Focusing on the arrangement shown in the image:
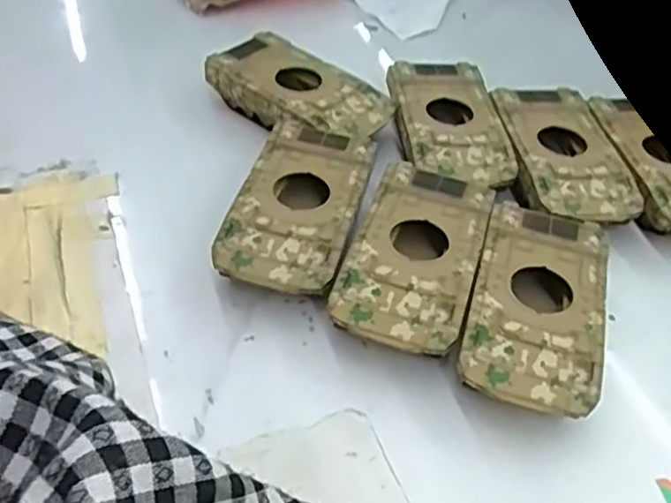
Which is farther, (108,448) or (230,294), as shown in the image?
(230,294)

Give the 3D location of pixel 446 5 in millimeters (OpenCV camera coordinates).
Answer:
(76, -168, 485)

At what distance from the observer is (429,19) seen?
0.473 m

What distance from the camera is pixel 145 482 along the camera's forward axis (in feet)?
0.434

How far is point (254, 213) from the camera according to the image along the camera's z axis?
294mm

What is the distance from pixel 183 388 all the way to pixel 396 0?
0.346 meters

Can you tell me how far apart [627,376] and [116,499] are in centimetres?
21.9

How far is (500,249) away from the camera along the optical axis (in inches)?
11.47

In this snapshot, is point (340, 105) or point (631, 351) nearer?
point (631, 351)

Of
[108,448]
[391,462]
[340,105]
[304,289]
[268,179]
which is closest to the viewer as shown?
[108,448]

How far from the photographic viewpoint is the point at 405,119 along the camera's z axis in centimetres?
35.3

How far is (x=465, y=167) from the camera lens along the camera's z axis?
1.094 ft

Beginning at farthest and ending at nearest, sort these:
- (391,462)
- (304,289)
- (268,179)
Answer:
1. (268,179)
2. (304,289)
3. (391,462)

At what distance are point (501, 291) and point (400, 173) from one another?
76mm

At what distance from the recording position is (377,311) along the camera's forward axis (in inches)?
10.46

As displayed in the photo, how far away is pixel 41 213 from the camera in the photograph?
12.40 inches

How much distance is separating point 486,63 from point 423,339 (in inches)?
11.26

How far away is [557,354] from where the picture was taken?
0.256 m

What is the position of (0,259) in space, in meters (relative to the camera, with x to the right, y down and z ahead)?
(-0.139, 0.003, 0.295)

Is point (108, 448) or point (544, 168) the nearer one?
point (108, 448)

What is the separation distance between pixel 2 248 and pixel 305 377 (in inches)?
5.60

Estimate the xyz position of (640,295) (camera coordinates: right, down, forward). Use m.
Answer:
(0.134, 0.019, 0.312)

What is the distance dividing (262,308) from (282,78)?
14.3 cm
